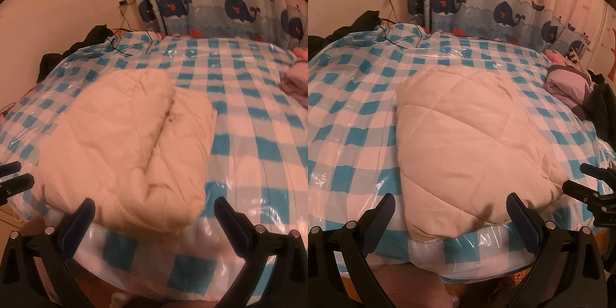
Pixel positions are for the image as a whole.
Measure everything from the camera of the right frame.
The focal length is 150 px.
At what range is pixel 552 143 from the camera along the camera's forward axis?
35.3 centimetres

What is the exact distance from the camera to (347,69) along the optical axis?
341 millimetres

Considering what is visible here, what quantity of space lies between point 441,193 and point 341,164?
239mm

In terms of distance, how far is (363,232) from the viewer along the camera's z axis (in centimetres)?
5.9

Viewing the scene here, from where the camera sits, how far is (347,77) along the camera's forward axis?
13.61 inches

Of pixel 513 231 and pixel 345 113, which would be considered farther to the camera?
pixel 345 113

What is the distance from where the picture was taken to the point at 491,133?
0.599 feet

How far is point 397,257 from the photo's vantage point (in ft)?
0.548

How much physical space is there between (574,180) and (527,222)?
322 millimetres

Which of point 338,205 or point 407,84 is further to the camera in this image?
point 407,84

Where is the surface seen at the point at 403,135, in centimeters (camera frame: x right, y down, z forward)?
(-7.9, -2.5, 18.9)

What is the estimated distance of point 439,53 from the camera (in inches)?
23.23

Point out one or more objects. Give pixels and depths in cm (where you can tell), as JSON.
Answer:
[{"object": "dark garment", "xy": [607, 116]}, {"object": "blue-and-white checked bed", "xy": [332, 123], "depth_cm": 26.0}, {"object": "cream quilted garment", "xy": [465, 147], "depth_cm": 16.4}]

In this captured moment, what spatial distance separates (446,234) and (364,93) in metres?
0.464

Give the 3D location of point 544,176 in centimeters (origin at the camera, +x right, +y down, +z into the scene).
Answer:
(11.8, 3.2, 18.5)

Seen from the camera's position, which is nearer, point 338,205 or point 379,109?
point 338,205

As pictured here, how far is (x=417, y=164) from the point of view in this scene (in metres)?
0.160

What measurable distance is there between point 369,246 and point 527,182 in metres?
0.165
